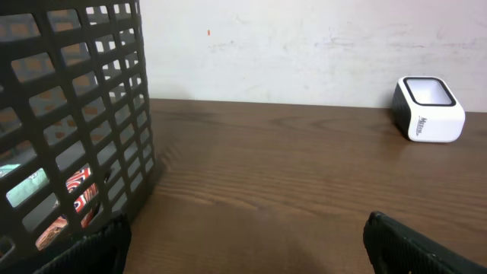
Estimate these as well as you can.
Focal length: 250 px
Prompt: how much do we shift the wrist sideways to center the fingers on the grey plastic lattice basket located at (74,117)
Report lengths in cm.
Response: left 12.8 centimeters

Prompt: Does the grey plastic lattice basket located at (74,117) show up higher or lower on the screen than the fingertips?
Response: higher

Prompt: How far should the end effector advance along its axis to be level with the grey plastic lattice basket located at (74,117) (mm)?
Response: 102 millimeters

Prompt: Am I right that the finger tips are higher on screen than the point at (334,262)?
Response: yes

